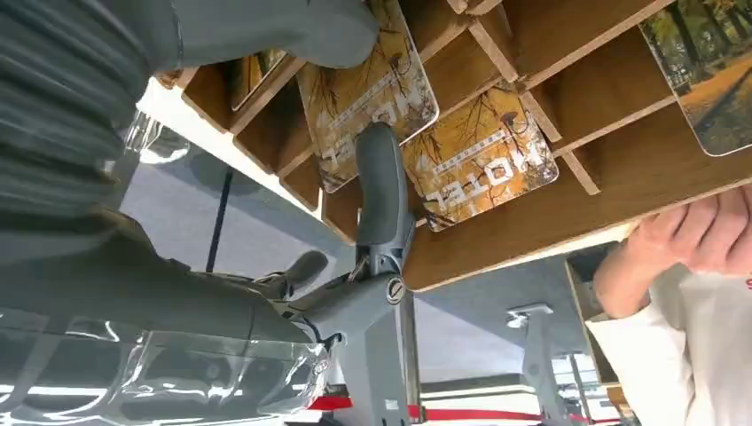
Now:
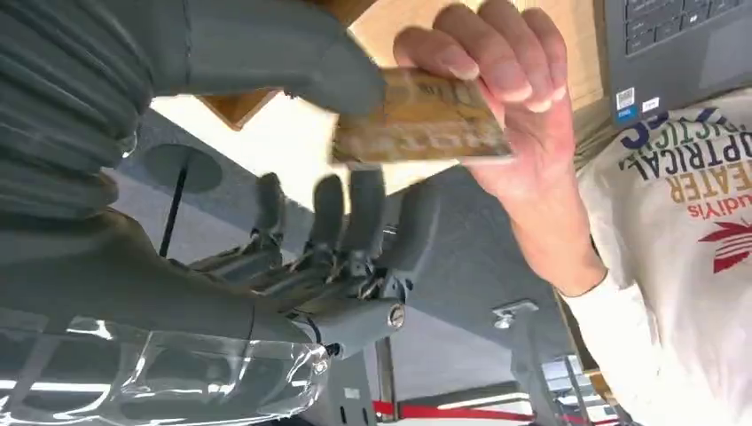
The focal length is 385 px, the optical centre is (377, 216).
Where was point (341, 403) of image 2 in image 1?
[383, 415]
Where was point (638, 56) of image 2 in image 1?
out of view
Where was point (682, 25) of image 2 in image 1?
out of view
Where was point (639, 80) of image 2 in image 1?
out of view
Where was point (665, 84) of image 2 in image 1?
out of view
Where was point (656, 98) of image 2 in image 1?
out of view
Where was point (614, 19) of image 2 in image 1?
out of view
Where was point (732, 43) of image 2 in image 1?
out of view
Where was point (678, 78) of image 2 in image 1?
out of view
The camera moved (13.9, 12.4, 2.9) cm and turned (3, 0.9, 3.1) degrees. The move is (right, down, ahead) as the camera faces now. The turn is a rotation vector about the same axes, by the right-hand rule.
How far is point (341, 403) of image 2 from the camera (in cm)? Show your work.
Match in image 1: (383, 415)
Lens distortion: small
Without the rotation = (383, 415) rotated by (-3, -0.9, -3.1) degrees = (389, 441)
Parallax in x = 389 − 341 = 48 px
Pixels from centre = 389 − 377 = 12 px
Depth = (focal length × move right − pixels from centre × move ahead) ÷ parallax = (385 × 13.9 − 12 × 2.9) ÷ 48 = (5351.5 − 34.8) ÷ 48 = 5316.7 ÷ 48 = 110.8 cm
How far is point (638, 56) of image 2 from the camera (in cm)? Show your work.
Match in image 1: out of view, so can't triangulate
Depth ≈ 33.9 cm
